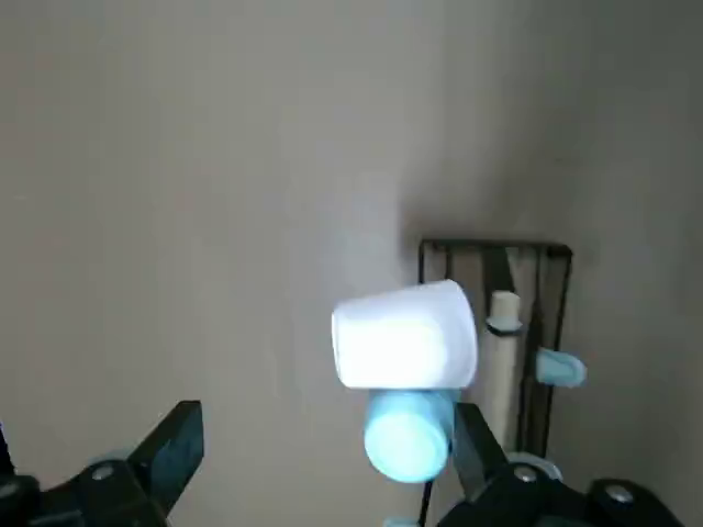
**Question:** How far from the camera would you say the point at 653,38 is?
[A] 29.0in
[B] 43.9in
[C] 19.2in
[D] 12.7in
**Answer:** D

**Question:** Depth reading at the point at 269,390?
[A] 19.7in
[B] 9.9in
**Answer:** A

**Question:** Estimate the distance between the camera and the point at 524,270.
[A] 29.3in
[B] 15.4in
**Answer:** B

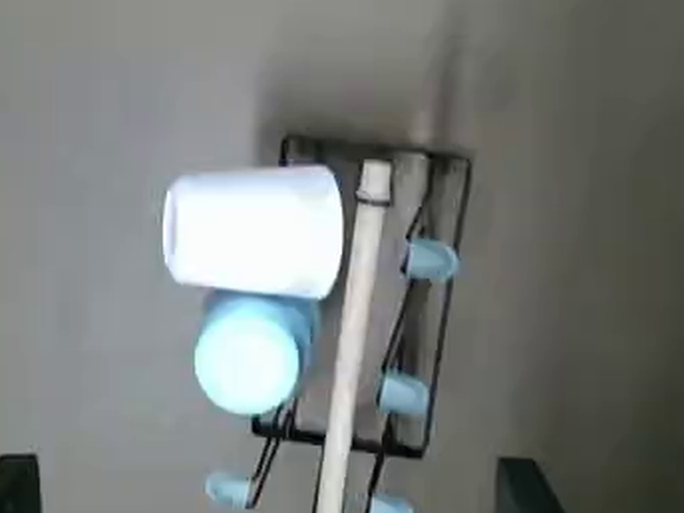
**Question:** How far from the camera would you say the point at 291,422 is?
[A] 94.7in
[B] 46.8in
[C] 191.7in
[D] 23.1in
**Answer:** D

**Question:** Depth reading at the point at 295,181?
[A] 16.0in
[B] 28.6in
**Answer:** A

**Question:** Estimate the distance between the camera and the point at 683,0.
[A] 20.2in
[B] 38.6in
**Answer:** A

